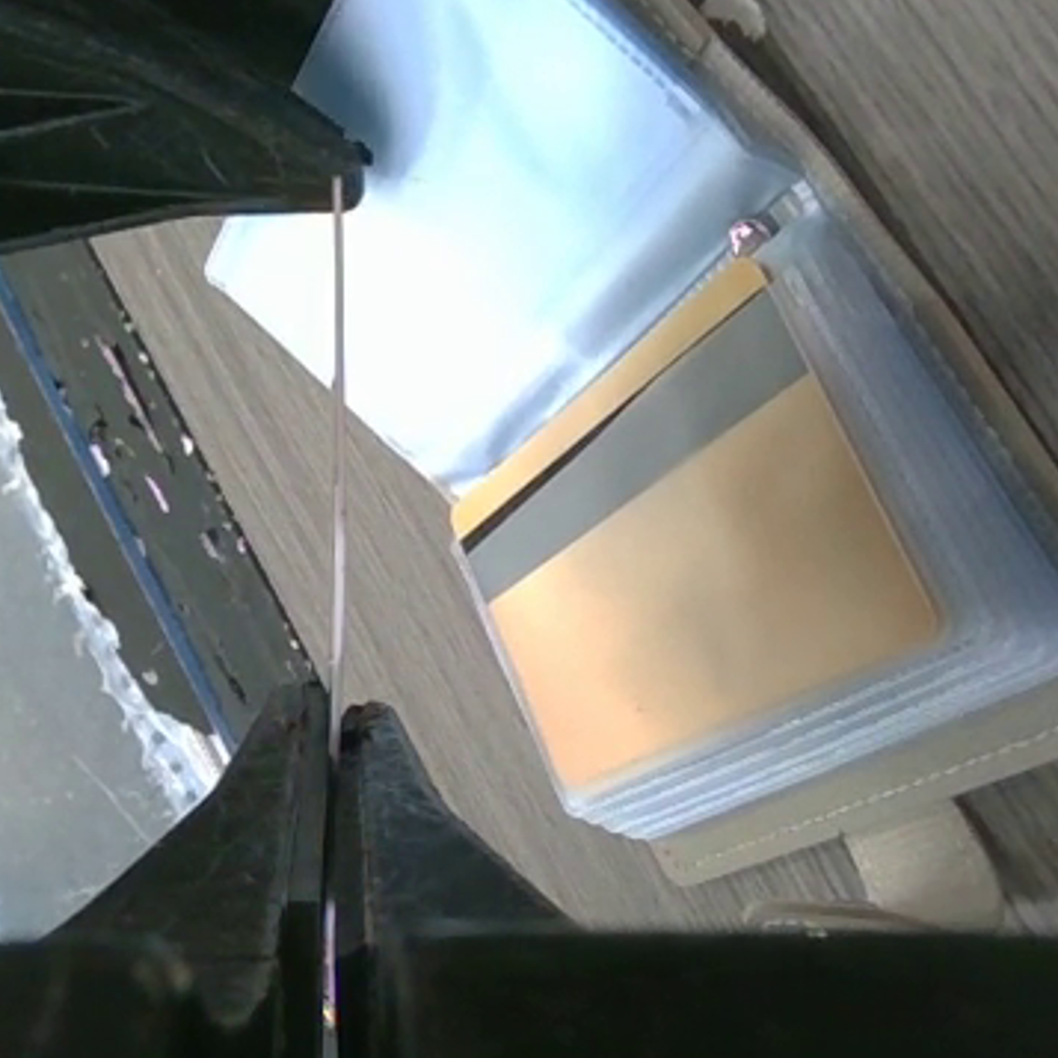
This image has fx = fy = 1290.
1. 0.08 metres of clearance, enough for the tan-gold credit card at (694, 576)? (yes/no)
yes
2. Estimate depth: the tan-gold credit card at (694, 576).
0.184 metres
